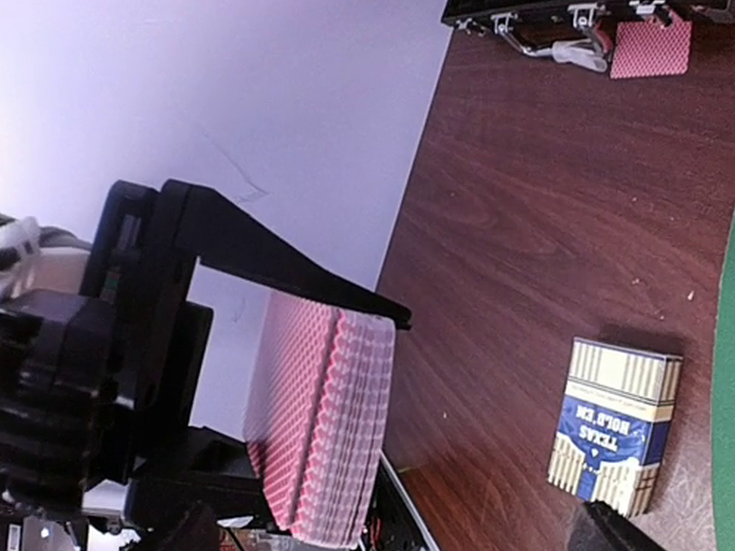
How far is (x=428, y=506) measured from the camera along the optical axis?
0.421 metres

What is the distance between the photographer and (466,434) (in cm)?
38.7

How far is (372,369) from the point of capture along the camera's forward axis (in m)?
0.118

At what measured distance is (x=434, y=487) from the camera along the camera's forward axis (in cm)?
41.8

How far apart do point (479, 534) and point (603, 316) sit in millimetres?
199

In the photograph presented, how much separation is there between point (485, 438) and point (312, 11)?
46.2 cm

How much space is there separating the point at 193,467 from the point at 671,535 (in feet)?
0.775

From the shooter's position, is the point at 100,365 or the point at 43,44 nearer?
the point at 100,365

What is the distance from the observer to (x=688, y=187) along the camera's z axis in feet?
0.757

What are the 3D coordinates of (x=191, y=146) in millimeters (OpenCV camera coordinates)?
(-194, -142, 515)

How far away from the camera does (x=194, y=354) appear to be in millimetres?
183

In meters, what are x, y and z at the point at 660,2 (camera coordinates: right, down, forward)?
(0.157, -0.148, 0.208)

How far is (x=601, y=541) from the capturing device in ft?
0.262

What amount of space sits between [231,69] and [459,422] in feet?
1.383

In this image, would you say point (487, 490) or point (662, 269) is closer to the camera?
point (662, 269)

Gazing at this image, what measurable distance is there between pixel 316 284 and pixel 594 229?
8.62 inches

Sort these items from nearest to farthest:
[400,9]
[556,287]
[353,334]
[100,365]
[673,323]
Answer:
[100,365], [353,334], [673,323], [556,287], [400,9]

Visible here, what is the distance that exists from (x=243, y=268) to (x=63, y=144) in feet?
1.521

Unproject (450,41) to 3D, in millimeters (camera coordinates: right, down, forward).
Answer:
(89, -255, 498)

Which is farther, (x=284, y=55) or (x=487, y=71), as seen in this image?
(x=284, y=55)

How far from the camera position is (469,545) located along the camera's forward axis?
1.171 feet

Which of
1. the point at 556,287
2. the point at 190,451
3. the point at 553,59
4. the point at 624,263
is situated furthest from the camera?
the point at 553,59

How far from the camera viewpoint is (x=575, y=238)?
12.19 inches
